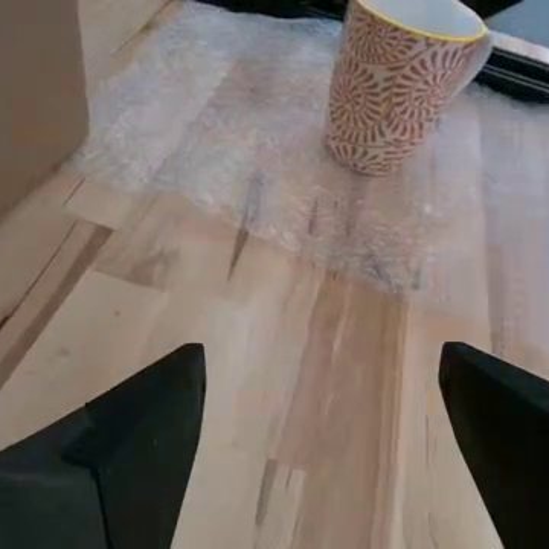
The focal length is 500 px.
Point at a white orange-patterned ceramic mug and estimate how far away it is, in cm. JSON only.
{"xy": [414, 52], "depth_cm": 29.9}
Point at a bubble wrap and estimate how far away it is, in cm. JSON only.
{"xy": [505, 231], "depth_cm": 35.4}
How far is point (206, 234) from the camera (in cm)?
29.1
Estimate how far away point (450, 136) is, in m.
0.422
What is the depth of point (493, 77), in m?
0.497
